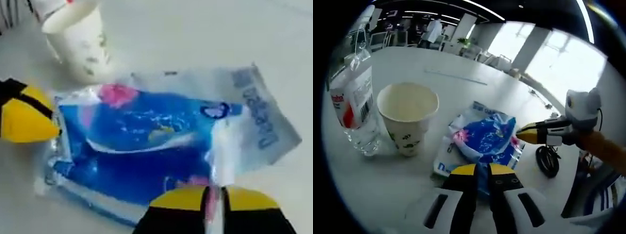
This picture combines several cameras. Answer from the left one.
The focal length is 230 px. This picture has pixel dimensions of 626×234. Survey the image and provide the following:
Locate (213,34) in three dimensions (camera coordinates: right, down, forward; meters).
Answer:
(0.071, -0.106, 0.270)

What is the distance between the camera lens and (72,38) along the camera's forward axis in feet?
0.652

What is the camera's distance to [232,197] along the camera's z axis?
0.092 metres

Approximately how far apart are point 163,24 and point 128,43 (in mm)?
62

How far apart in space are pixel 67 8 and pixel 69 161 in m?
0.176

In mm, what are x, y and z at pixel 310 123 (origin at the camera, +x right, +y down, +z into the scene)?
(131, 9, 163)

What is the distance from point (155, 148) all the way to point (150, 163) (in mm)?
11

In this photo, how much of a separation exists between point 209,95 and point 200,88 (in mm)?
12

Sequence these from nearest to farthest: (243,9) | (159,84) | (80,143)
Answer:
(80,143) → (159,84) → (243,9)

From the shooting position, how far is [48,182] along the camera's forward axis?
0.566 feet

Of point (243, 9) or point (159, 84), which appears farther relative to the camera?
point (243, 9)

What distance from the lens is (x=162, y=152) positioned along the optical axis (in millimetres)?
153

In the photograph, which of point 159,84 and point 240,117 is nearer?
point 240,117

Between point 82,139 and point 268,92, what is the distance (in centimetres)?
15.4

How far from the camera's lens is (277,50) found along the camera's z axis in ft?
0.747

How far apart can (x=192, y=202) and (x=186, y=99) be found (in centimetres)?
9.2

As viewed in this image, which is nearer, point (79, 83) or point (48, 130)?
point (48, 130)

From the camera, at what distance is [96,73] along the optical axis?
24.5 centimetres

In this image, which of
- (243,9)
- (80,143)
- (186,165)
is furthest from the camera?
(243,9)

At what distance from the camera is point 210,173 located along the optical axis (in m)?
0.140

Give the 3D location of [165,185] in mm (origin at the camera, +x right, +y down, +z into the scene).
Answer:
(4, 46, 145)

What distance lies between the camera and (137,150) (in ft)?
0.517

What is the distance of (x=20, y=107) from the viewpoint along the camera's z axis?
0.475 feet
